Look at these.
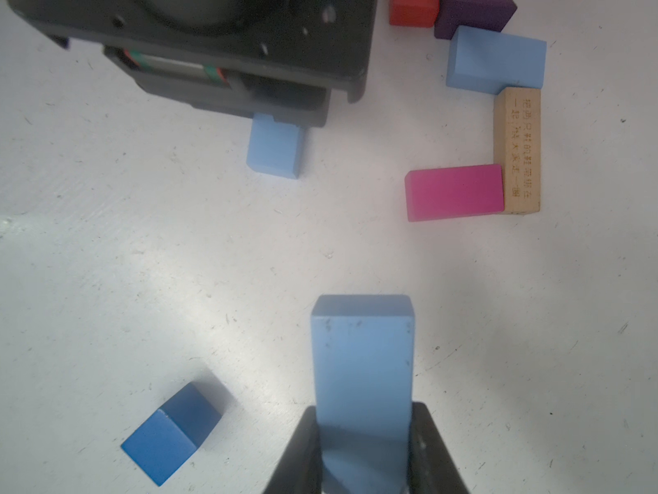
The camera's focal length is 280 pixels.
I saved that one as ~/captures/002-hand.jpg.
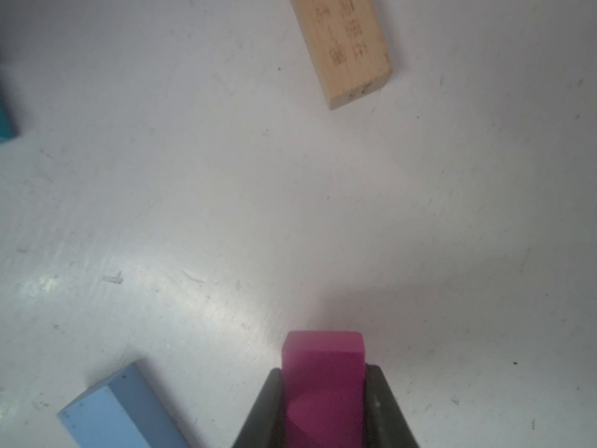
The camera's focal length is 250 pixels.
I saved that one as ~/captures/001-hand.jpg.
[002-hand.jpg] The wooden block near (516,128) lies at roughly 17.2 cm from the camera.
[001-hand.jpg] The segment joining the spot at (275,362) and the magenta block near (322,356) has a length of 4.4 cm.
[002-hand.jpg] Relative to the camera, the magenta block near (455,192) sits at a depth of 16.6 cm.
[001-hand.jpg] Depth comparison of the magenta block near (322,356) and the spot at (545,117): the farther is the spot at (545,117).
